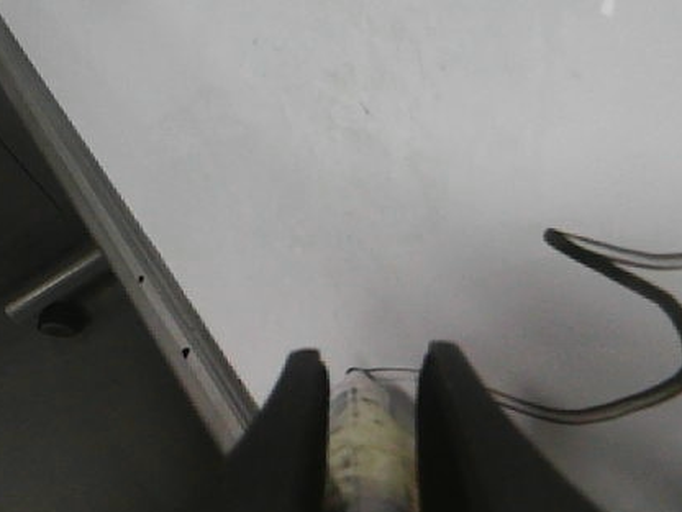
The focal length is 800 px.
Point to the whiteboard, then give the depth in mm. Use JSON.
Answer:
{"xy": [340, 12], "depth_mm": 202}

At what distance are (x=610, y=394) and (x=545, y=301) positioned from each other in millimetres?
22

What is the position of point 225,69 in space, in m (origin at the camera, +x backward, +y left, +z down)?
(-0.238, 0.034, -0.055)

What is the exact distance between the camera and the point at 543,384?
171 mm

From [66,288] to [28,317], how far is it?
0.071 metres

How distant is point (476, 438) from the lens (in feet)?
0.289

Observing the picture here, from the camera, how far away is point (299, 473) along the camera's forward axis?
0.083 metres

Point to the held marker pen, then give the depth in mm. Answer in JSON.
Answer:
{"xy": [371, 445], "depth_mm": 96}

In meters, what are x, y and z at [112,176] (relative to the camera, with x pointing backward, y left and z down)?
(-0.284, 0.080, -0.028)

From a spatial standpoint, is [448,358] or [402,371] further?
[402,371]

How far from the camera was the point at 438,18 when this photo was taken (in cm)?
18.0

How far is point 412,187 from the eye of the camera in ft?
0.625

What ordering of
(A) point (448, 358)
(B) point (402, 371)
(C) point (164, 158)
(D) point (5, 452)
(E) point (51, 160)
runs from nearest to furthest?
(A) point (448, 358)
(B) point (402, 371)
(C) point (164, 158)
(E) point (51, 160)
(D) point (5, 452)

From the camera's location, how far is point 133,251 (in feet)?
0.909

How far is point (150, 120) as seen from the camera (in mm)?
267

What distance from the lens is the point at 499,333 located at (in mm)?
177

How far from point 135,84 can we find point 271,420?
20.4 centimetres

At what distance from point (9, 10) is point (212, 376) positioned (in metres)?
0.189

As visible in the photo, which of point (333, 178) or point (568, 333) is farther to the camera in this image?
point (333, 178)
